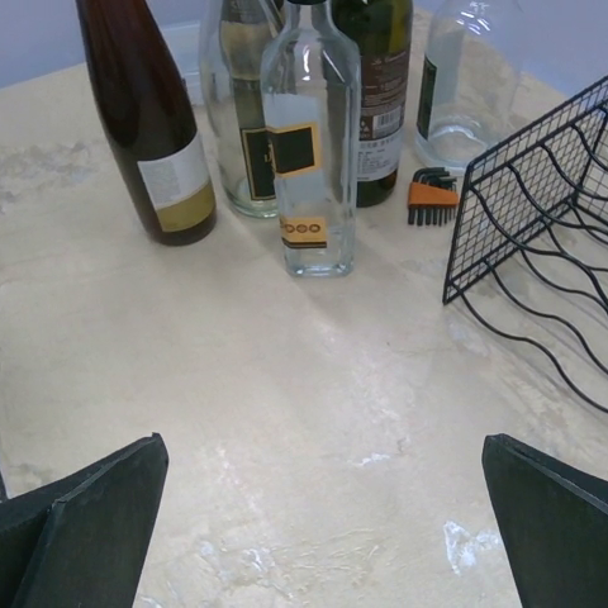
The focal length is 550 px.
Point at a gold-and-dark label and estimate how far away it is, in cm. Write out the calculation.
Pixel: (302, 228)
Opposite edges: (281, 232), (326, 232)
Apparent size = 326 - 281 = 45 px
Real size ~ 3.7 cm
Distance = focal length * real size / apparent size = 550 * 3.7 / 45 = 45.2 cm
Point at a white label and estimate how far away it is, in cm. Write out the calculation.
Pixel: (175, 176)
Opposite edges: (147, 188), (204, 158)
Apparent size = sqrt((204 - 147)**2 + (188 - 158)**2) = 64 px
Real size ~ 5.6 cm
Distance = focal length * real size / apparent size = 550 * 5.6 / 64 = 48.1 cm
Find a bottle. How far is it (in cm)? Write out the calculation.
Pixel: (138, 88)
Opposite edges: (104, 130), (190, 104)
Apparent size = sqrt((190 - 104)**2 + (130 - 104)**2) = 90 px
Real size ~ 7.1 cm
Distance = focal length * real size / apparent size = 550 * 7.1 / 90 = 43.4 cm
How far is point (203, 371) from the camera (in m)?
0.446
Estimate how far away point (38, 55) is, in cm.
72.3
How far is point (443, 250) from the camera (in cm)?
52.1
